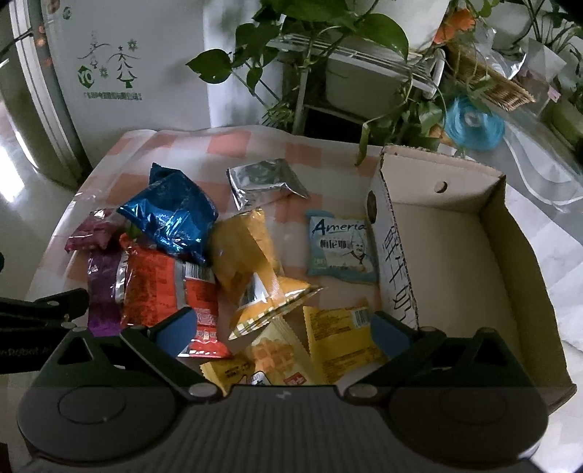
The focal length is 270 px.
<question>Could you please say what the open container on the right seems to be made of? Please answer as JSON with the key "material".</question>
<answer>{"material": "cardboard"}</answer>
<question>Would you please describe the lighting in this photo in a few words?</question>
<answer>Bright, with soft daylight</answer>
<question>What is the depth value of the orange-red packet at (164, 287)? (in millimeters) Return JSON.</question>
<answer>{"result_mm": 190}</answer>
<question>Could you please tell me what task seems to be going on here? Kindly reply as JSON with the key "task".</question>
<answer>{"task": "picking up small packets and placing them in the open box"}</answer>
